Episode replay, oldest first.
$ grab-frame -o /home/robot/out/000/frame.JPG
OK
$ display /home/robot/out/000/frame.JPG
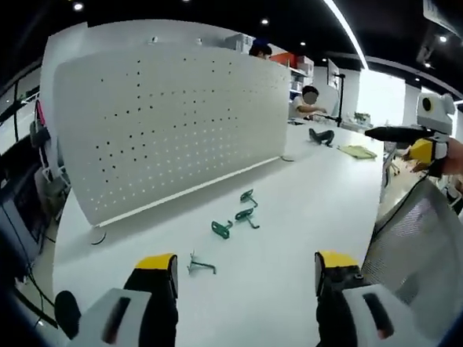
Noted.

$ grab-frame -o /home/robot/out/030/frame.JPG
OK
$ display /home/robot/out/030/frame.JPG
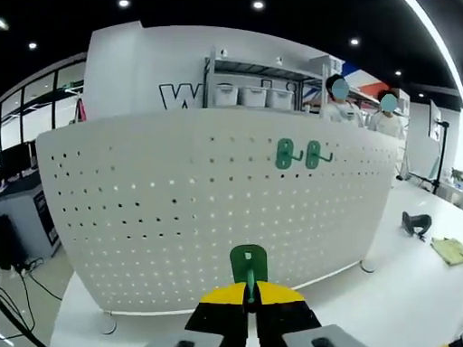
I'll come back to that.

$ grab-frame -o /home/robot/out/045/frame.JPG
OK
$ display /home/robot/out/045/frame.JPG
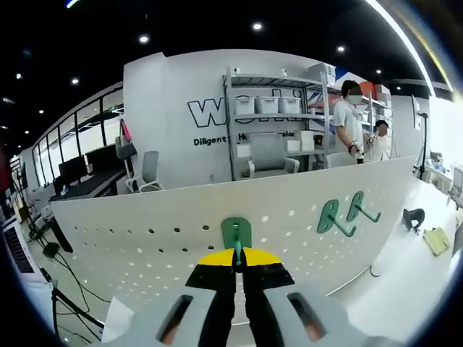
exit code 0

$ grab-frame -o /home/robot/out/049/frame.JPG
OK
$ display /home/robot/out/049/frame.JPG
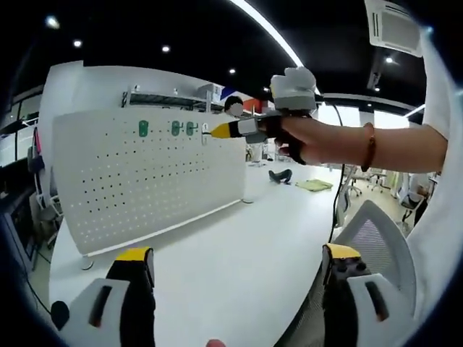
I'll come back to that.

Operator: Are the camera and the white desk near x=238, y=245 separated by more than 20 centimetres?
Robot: Yes.
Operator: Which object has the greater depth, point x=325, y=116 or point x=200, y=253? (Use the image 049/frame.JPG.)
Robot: Point x=325, y=116.
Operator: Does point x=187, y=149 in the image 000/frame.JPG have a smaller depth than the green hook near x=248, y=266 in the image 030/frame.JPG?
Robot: No.
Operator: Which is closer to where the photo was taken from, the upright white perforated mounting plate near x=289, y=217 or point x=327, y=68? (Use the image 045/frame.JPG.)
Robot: The upright white perforated mounting plate near x=289, y=217.
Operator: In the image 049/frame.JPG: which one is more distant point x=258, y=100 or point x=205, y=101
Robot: Point x=258, y=100.
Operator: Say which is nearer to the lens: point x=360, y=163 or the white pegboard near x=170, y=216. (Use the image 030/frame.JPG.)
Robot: The white pegboard near x=170, y=216.
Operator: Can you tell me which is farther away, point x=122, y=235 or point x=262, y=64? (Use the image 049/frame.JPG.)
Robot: Point x=262, y=64.
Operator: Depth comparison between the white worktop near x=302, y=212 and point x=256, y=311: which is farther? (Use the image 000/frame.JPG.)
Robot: The white worktop near x=302, y=212.
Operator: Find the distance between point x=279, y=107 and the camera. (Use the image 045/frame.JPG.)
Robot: Roughly 190.6 centimetres.
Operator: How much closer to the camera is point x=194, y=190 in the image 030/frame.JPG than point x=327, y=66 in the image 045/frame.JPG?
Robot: 149.4 centimetres.
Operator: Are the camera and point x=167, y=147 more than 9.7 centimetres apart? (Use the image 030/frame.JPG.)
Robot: Yes.
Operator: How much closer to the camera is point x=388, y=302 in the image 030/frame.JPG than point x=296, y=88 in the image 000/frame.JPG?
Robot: 332.3 centimetres.
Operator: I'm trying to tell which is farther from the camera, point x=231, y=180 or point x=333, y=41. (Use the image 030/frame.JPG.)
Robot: Point x=333, y=41.
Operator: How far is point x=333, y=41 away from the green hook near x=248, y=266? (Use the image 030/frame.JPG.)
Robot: Roughly 381.3 centimetres.
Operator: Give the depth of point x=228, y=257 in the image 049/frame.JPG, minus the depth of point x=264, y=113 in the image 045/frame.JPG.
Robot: -153.6 centimetres.
